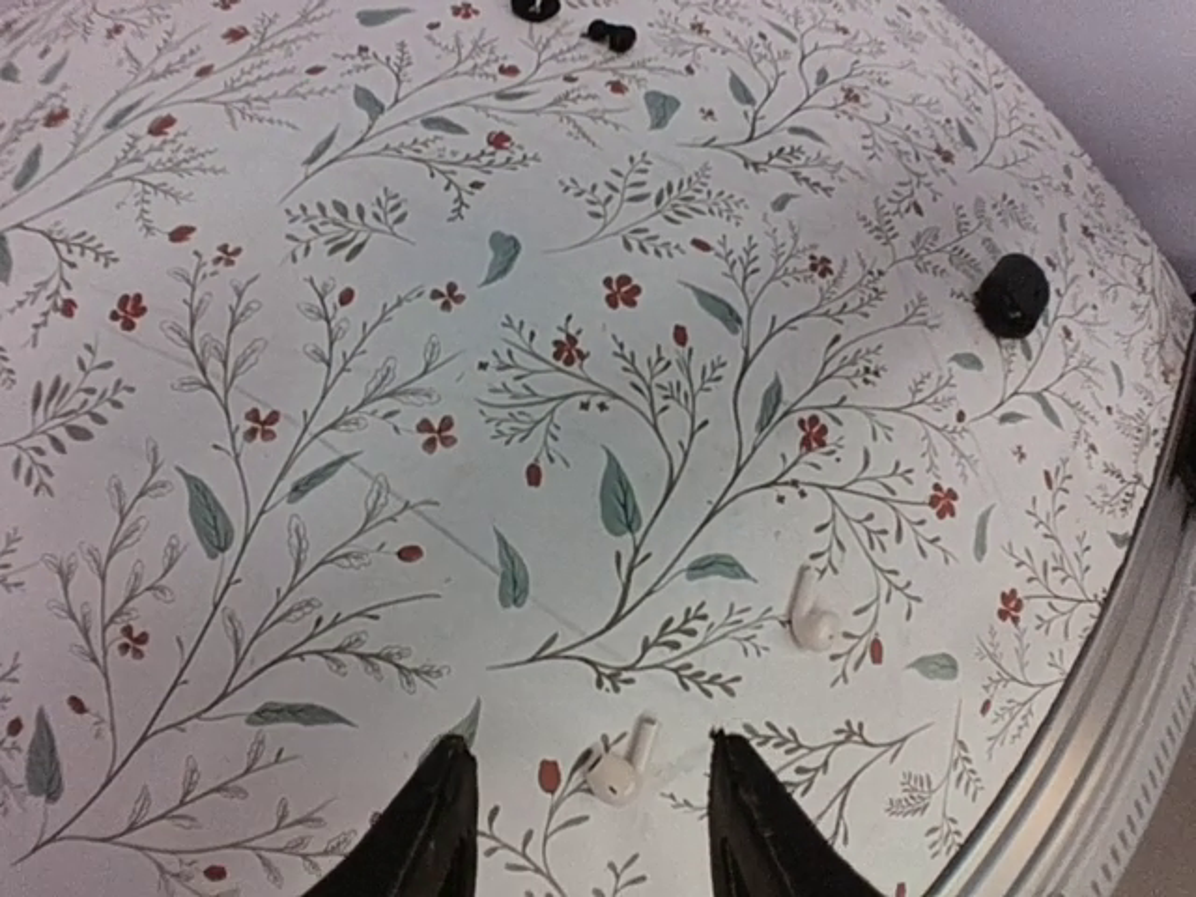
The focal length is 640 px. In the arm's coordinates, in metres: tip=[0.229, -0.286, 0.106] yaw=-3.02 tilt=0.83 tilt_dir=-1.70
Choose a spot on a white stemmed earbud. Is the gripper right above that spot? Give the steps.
White stemmed earbud: at (815, 626)
Spot straight below the gripper: (512, 713)
Error right in the image ~ 0.111 m
Error up in the image ~ 0.027 m
Image right, in the arm's axes = (cos(yaw), sin(yaw)) = (cos(-3.02), sin(-3.02)) = (-0.993, -0.121)
Image up, in the arm's axes = (-sin(yaw), cos(yaw)) = (0.121, -0.993)
Move = error right * image right + error up * image up = 0.111 * (-0.993, -0.121) + 0.027 * (0.121, -0.993) = (-0.107, -0.040) m
Target = tip + move = (0.229, -0.286) + (-0.107, -0.040) = (0.122, -0.326) m
Length of the move = sqrt((-0.107)**2 + (-0.040)**2) = 0.114 m
Lined up (within 0.02 m)? 0.114 >= 0.02, so no
